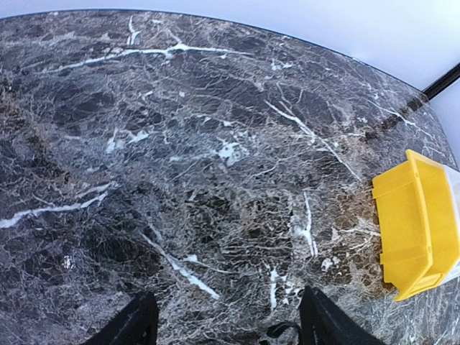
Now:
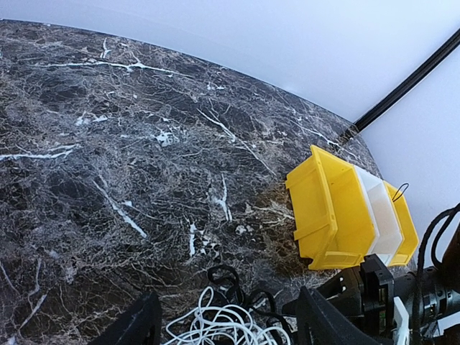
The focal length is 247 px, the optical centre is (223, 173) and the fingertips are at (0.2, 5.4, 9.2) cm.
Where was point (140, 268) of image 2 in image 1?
[214, 336]
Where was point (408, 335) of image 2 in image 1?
out of view
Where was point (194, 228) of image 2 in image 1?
[275, 275]
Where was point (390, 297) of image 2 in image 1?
out of view
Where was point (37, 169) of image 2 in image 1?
[66, 227]
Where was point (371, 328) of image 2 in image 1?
out of view
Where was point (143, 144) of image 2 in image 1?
[202, 167]
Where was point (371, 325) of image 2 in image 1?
out of view
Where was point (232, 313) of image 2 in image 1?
out of view
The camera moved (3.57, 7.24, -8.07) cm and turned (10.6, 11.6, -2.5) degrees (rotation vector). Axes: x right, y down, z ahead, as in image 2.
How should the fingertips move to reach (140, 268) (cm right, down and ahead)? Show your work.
Match in image 1: (214, 336)
Lens distortion: too large to triangulate
Depth ≈ 22.6 cm
Right of the camera ≈ -8.4 cm
Down from the camera ≈ 9.5 cm
Offset = (right, down, depth) - fingertips = (-8.4, 9.5, 22.6) - (0.2, 5.4, 9.2) = (-8.6, 4.1, 13.4) cm
Between the fingers? no
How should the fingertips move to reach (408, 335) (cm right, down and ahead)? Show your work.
Match in image 1: out of view, so can't triangulate
Depth ≈ 11.4 cm
Right of the camera ≈ 13.1 cm
Down from the camera ≈ 11.5 cm
Offset = (right, down, depth) - fingertips = (13.1, 11.5, 11.4) - (0.2, 5.4, 9.2) = (12.9, 6.1, 2.2) cm
Between the fingers? no
